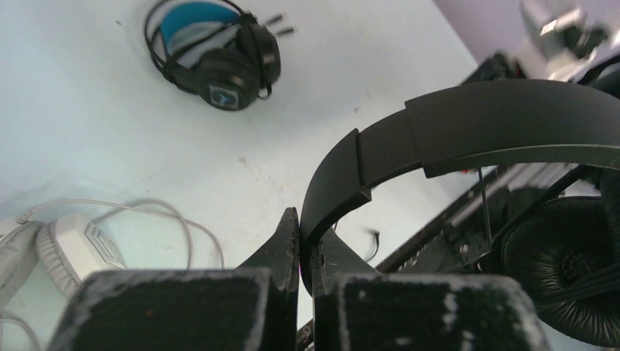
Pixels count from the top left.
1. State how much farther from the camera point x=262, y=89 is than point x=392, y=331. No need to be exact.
approx. 18 inches
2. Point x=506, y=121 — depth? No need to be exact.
approx. 3 inches
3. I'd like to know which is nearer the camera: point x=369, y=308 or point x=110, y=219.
point x=369, y=308
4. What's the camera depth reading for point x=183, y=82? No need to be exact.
approx. 19 inches
